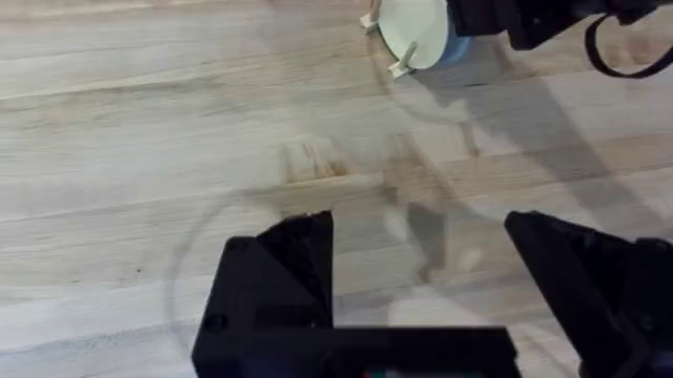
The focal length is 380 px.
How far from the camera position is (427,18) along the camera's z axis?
15.19 inches

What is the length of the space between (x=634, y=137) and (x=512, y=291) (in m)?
0.255

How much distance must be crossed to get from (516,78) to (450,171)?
148 mm

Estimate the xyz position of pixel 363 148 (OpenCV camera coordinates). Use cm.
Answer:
(3.6, -5.3, 46.0)

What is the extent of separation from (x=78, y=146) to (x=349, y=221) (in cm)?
32.2

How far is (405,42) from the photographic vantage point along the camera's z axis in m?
0.433

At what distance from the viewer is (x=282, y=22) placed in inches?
18.28

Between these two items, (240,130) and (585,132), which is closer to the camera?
(240,130)

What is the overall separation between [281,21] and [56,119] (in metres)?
0.283

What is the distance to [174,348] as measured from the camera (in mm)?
427

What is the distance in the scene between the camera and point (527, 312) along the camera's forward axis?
0.461 metres

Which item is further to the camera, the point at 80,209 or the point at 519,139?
the point at 519,139

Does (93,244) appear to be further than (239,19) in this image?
No

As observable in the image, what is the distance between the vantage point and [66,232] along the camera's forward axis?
1.403ft

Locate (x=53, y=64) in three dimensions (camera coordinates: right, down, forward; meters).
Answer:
(-0.323, -0.148, 0.441)

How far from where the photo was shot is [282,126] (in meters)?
0.455

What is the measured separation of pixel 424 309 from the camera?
0.452 metres

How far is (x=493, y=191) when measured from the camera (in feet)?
1.538

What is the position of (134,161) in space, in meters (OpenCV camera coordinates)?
(-0.229, -0.036, 0.439)

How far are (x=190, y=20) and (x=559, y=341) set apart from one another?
58.8 cm

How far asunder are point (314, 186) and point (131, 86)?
242 mm
